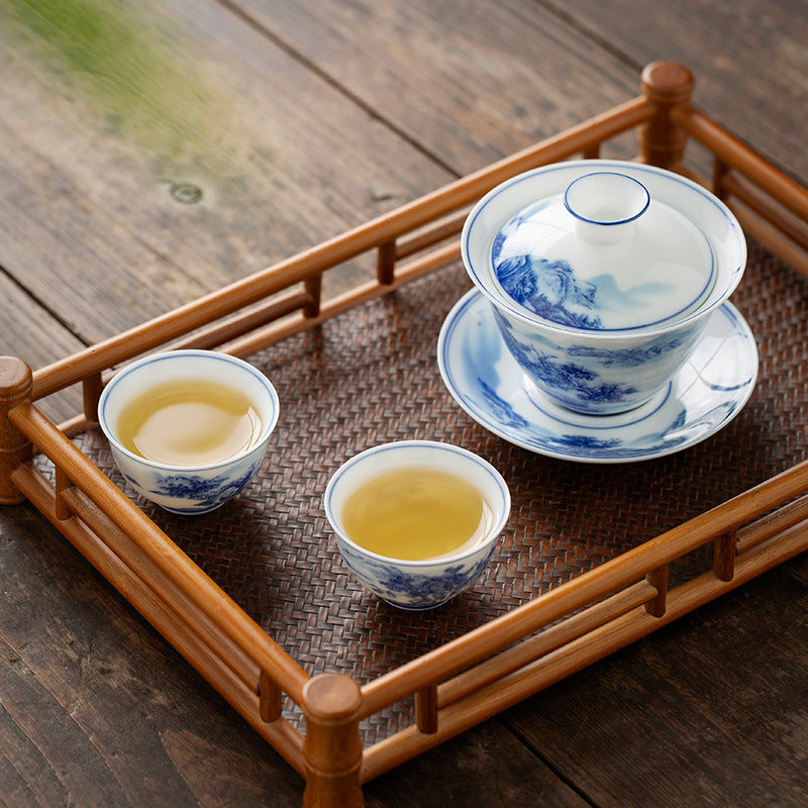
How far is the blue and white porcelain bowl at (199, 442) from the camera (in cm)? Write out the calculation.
Opposite edges: (97, 414), (279, 414)
True size ≈ 6.8 cm
Apparent size = 279 − 97 = 182 px
Focal length ≈ 3190 px
Distance = focal length × true size / apparent size = 3190 × 6.8 / 182 = 119.2 cm
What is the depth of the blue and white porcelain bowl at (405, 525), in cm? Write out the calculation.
Opposite edges: (324, 507), (510, 507)
True size ≈ 6.8 cm
Apparent size = 510 − 324 = 186 px
Distance = focal length × true size / apparent size = 3190 × 6.8 / 186 = 116.6 cm
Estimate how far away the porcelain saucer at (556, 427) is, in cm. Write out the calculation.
Opposite edges: (436, 361), (758, 377)
True size ≈ 12.4 cm
Apparent size = √((758 − 436)² + (377 − 361)²) = 322 px
Distance = focal length × true size / apparent size = 3190 × 12.4 / 322 = 122.8 cm
